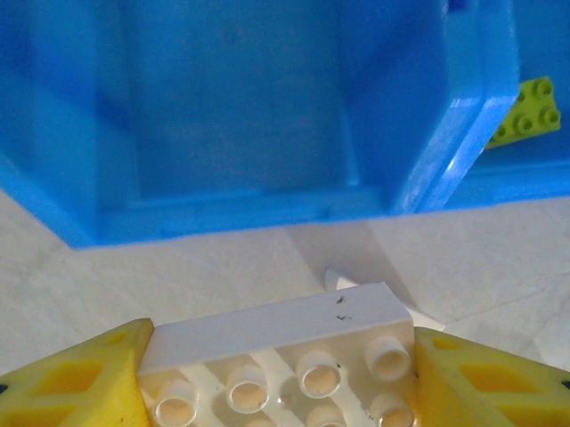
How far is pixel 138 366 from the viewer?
0.237 feet

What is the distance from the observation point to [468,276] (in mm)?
218

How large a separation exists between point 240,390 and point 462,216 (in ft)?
0.630

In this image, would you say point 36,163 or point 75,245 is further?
point 75,245

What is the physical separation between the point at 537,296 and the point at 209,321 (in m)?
0.228

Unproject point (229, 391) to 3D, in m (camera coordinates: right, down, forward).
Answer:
(-0.011, 0.037, 0.073)

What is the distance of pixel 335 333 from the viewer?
7.6cm

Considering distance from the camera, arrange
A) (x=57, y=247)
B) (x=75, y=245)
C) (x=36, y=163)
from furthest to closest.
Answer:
(x=57, y=247) → (x=75, y=245) → (x=36, y=163)

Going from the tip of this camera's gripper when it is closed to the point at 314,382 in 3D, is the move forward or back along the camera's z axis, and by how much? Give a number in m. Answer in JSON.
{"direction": "back", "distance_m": 0.017}

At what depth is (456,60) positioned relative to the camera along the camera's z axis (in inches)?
3.93

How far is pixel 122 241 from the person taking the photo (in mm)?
150

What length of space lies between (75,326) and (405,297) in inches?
7.86

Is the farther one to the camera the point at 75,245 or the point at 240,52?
the point at 240,52

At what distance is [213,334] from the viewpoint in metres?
0.081

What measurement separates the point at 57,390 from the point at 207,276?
14.6 cm

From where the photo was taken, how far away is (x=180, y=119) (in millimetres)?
202

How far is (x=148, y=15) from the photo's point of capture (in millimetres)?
202

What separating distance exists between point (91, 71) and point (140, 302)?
128mm

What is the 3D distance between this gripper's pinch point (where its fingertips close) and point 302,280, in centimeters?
12.0

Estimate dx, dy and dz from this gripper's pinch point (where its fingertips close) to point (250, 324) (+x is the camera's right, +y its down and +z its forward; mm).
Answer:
(-8, -9, -10)

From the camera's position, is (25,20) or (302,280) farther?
(302,280)

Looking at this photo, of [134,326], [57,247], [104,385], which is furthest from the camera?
[57,247]

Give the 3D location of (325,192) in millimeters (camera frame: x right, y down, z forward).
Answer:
(20, -10, 156)

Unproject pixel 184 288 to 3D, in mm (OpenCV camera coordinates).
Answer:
(-57, 44, 208)

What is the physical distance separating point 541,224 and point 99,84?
271mm

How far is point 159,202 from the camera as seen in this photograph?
0.664 ft

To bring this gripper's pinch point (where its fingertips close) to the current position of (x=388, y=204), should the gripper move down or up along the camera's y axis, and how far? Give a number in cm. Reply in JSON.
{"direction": "up", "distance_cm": 4.0}
